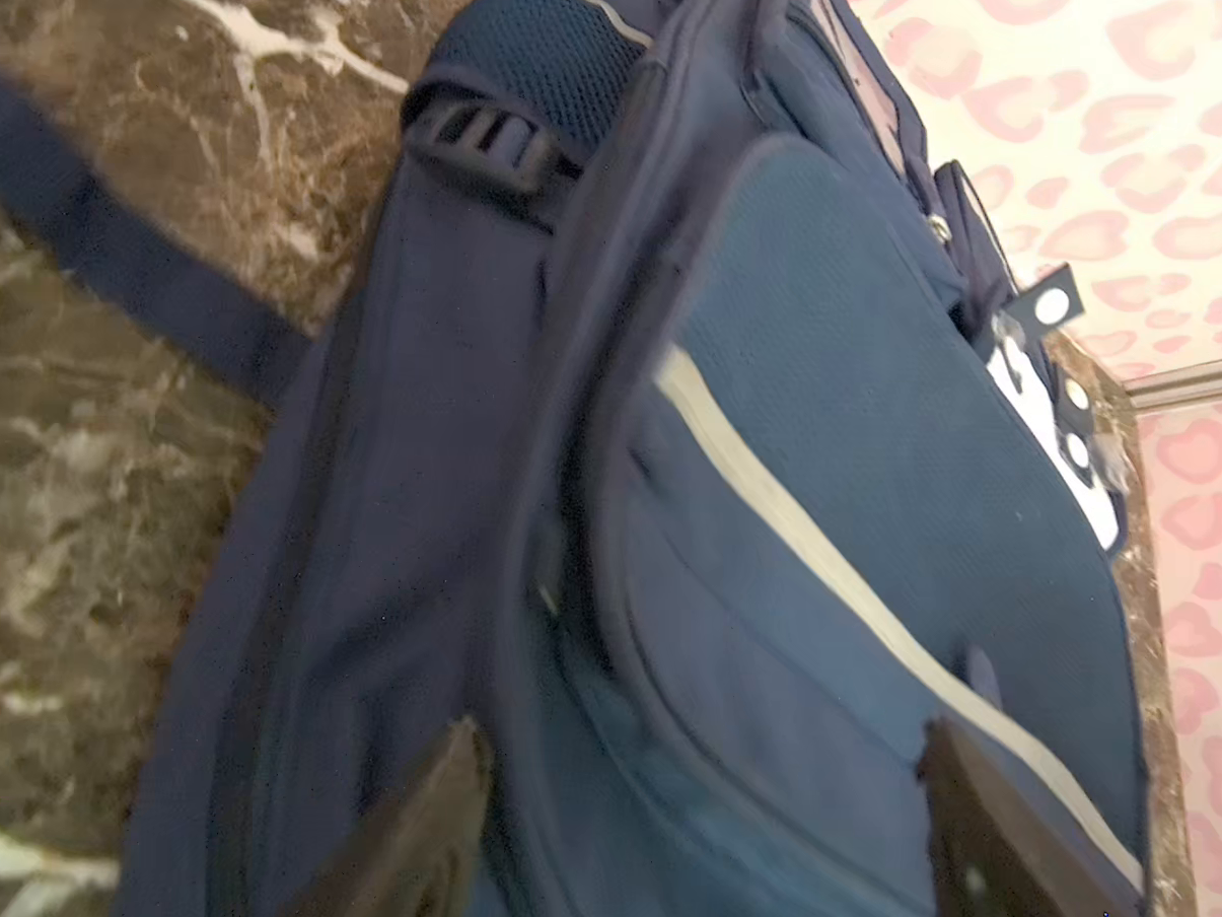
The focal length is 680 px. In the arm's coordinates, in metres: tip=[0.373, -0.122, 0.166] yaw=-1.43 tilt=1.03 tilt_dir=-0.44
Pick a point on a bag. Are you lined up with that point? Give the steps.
Bag: pixel (591, 519)
Spot straight below the gripper: (335, 691)
Offset right in the picture ≈ 0.005 m
Offset up in the picture ≈ 0.036 m
Picture right, in the arm's axes = (cos(yaw), sin(yaw)) = (cos(-1.43), sin(-1.43)) = (0.140, -0.990)
Picture up, in the arm's axes = (-sin(yaw), cos(yaw)) = (0.990, 0.140)
Move = offset right × picture right + offset up × picture up = 0.005 × (0.140, -0.990) + 0.036 × (0.990, 0.140) = (0.036, 0.000) m
Goal = tip + move = (0.373, -0.122) + (0.036, 0.000) = (0.409, -0.122) m
Distance to move = √(0.036² + 0.000²) = 0.036 m
Lined up (within 0.02 m)? 0.036 ≥ 0.02, so no
